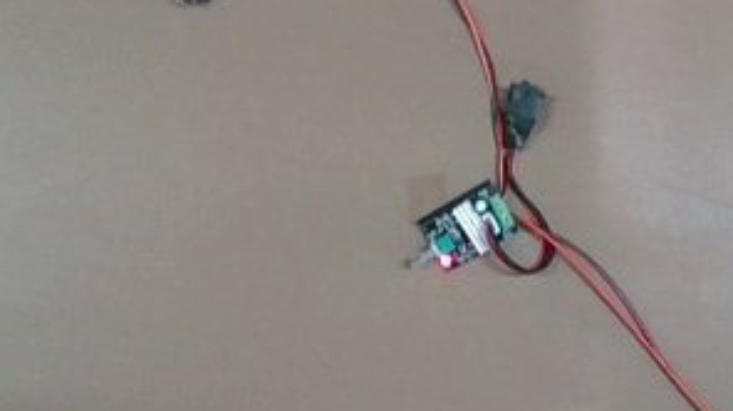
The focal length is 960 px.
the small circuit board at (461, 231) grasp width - 0.036m
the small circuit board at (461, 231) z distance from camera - 0.556m
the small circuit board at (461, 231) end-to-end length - 0.064m
